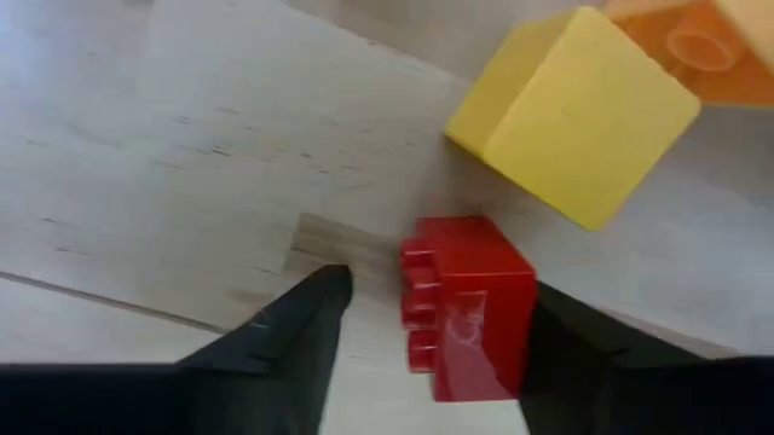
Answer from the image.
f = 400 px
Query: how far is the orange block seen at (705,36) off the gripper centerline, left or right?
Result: 4 centimeters right.
